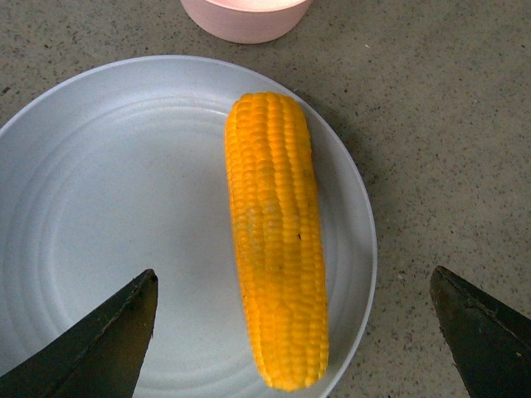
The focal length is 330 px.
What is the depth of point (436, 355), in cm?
21.2
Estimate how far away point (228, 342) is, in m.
0.191
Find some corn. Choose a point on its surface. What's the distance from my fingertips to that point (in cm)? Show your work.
Where the fingertips would meet: at (291, 277), depth ≈ 10.0 cm
Corn: at (268, 149), depth ≈ 17.6 cm
Ahead = object depth - fingertip depth = 17.6 - 10.0 = 7.6 cm
Right of the fingertips ≈ -0.6 cm
Down from the fingertips ≈ -5.1 cm
Distance = sqrt(ahead^2 + right^2 + down^2) = sqrt(7.6^2 + (-0.6)^2 + (-5.1)^2) = 9.2 cm
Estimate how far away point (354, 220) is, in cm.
19.7
